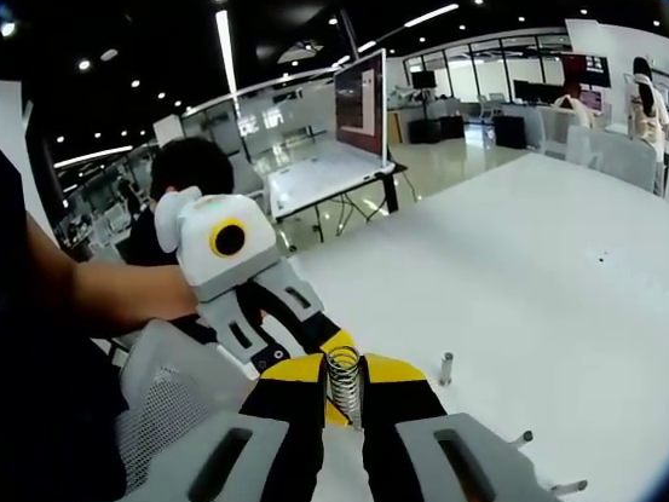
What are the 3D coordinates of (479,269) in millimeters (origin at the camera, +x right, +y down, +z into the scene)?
(250, 32, 393)

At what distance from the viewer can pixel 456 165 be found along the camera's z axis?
322.3 cm

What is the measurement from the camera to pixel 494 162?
3.044 metres

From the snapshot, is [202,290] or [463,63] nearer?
[202,290]

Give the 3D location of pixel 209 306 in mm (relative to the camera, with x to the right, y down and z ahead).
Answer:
(-91, 41, 170)

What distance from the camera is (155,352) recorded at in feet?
0.698

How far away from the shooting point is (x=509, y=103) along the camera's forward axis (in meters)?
3.389

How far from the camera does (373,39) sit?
3.775m

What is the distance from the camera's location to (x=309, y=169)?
64.9 centimetres

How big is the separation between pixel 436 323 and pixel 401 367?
0.272 m

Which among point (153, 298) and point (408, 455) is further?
point (153, 298)

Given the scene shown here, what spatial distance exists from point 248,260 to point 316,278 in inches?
12.89

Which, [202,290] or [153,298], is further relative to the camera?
[153,298]

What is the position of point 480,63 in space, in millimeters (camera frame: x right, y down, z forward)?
(2996, -3800, 3544)

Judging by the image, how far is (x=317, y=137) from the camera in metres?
4.666

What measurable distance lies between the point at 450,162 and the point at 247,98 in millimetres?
4013

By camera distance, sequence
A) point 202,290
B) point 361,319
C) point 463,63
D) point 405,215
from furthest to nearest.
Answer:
point 463,63 > point 405,215 > point 361,319 > point 202,290

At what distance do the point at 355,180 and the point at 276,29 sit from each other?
172.60 inches

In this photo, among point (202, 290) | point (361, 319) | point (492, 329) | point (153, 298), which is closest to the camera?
point (202, 290)

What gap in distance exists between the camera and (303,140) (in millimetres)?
4585

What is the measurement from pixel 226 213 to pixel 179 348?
203 millimetres

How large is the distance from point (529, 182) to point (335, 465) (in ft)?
2.804

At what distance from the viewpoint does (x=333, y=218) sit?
262.2 centimetres
